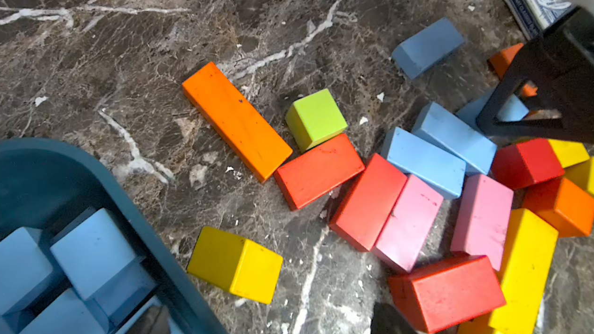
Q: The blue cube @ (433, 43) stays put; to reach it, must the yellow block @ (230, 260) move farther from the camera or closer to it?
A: farther
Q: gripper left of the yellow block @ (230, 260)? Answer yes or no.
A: no
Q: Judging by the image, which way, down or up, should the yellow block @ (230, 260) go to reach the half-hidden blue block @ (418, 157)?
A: up
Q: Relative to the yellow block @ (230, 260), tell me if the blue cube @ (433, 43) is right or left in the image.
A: right
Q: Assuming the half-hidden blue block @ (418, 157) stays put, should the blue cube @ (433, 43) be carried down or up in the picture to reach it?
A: down
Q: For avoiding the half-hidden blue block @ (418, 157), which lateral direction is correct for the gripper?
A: left
